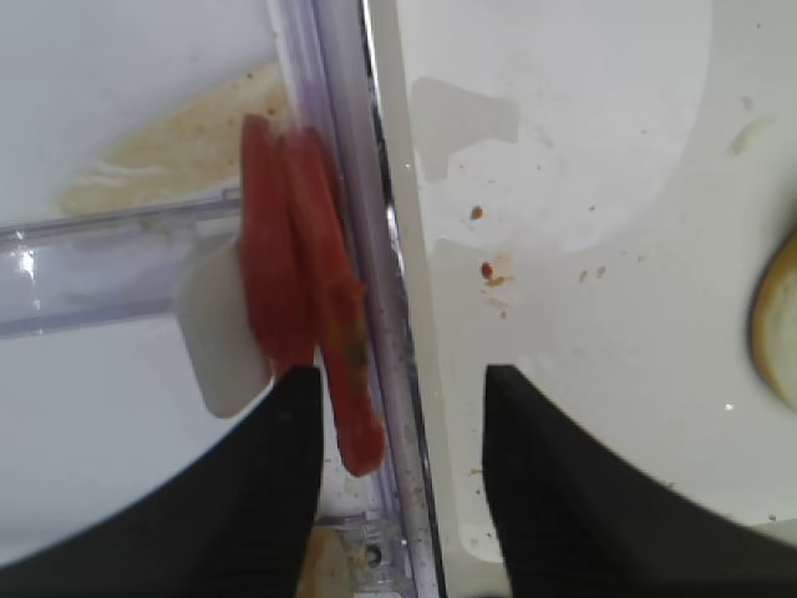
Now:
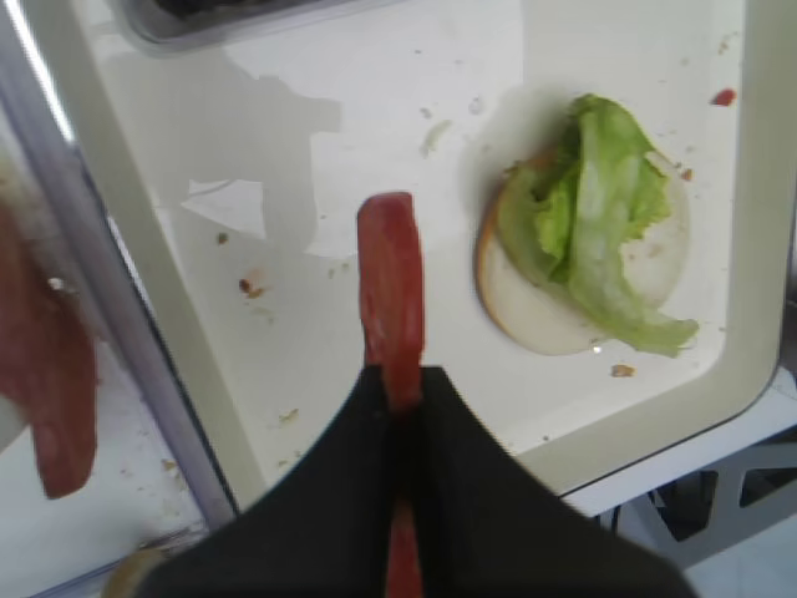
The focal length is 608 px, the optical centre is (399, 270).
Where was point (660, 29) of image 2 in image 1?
out of view
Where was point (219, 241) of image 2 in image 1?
[474, 215]
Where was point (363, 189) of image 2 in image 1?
[645, 186]
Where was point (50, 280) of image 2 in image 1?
hidden
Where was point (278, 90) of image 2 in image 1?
[584, 54]
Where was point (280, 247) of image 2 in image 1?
[536, 235]
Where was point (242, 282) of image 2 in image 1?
[485, 266]
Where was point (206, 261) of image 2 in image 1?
[454, 235]
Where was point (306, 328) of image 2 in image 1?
[539, 331]
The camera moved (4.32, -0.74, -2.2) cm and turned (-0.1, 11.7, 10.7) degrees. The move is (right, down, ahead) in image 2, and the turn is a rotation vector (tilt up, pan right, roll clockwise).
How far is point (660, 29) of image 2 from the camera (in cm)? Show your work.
Match in image 1: out of view, so can't triangulate
Depth by eye ≈ 23.1 cm
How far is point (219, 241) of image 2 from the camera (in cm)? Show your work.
Match in image 1: (474, 215)
Lens distortion: small
Corrected for the turn = (474, 215) rotated by (0.1, -11.7, -10.7) degrees = (338, 213)
Disparity in x = 338 - 219 = 119 px
Pixels from centre = 338 - 399 = -61 px
Depth = (focal length × move right - pixels from centre × move ahead) / disparity = (608 × 4.32 - (-61) × (-2.2)) / 119 = (2626.56 - 134.2) / 119 = 2492.36 / 119 = 20.9 cm
